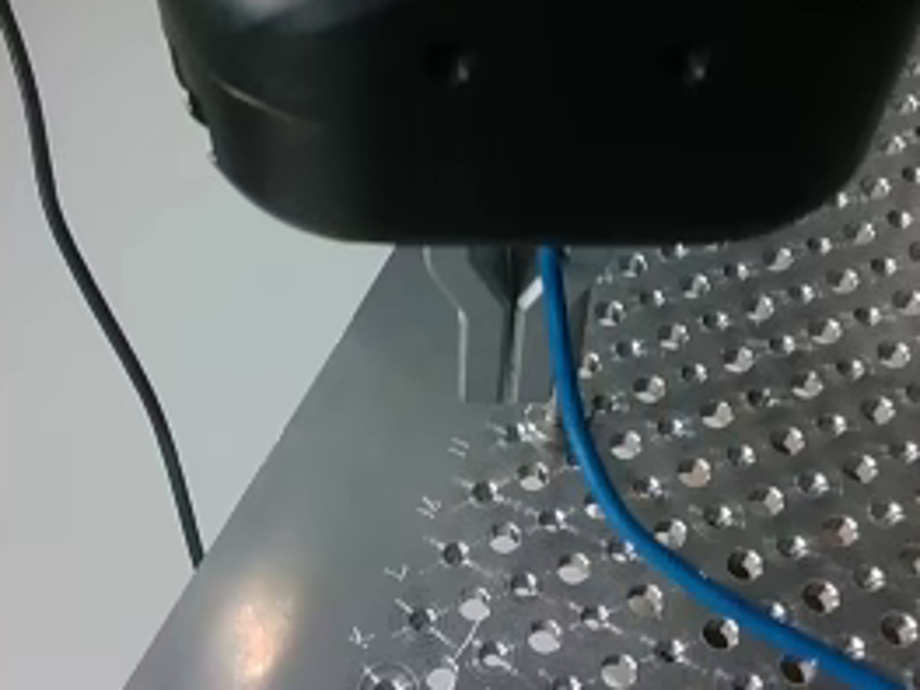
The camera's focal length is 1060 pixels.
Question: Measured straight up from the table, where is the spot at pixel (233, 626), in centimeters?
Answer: 0.0 centimetres

